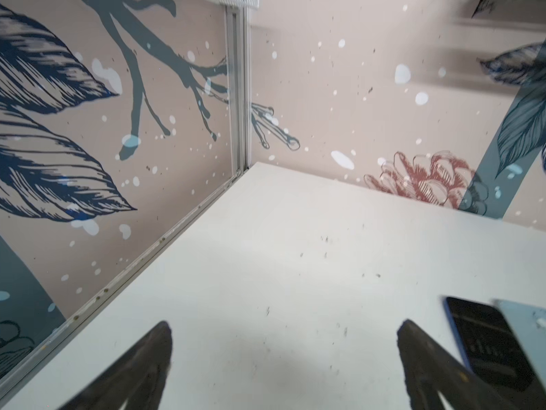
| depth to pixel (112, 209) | 35.1 cm |
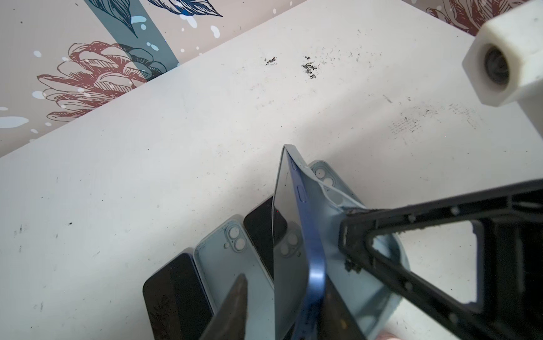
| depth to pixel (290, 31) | 49.5 cm |
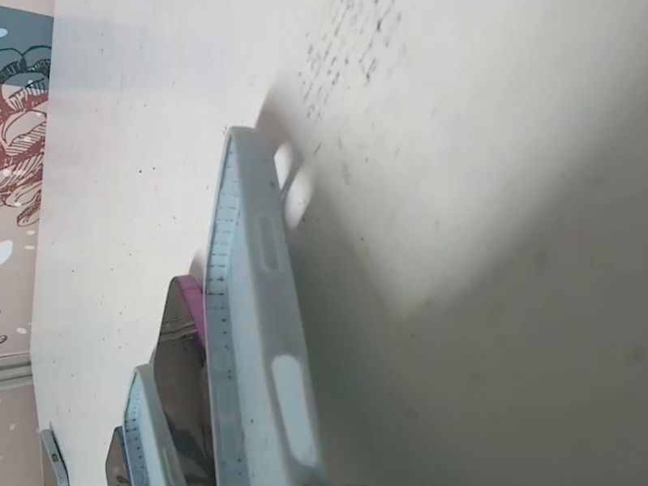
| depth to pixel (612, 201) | 8.6 cm |
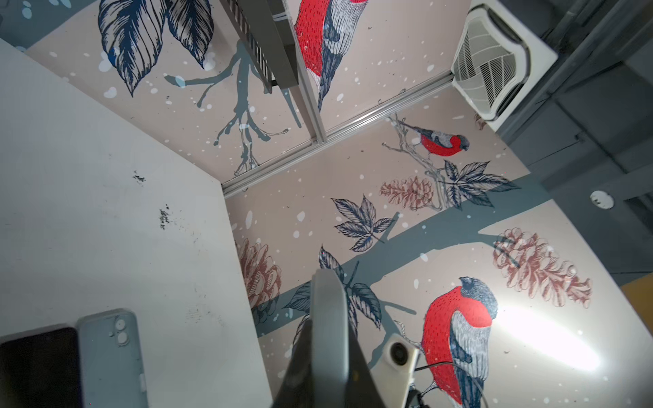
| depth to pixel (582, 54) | 152.5 cm |
